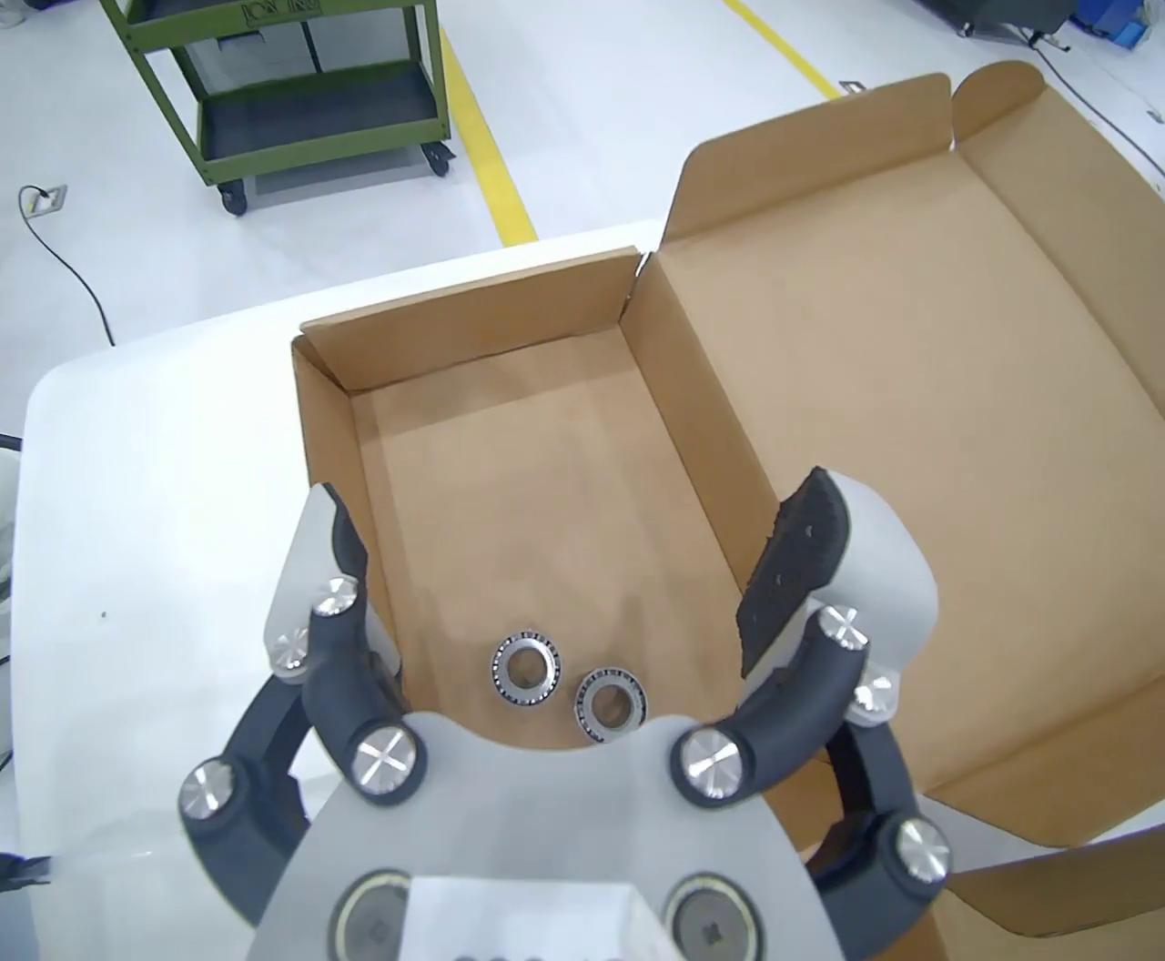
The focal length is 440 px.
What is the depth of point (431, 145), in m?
1.145
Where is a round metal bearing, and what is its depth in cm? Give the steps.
Pixel: (523, 685)
Opposite edges: (500, 694), (552, 642)
Size in pixels = √((552 − 500)² + (694 − 642)²) = 74 px
True size ≈ 3.6 cm
Distance = focal length × true size / size in pixels = 440 × 3.6 / 74 = 21.4 cm
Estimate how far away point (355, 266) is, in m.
1.072
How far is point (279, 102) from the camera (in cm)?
109.0
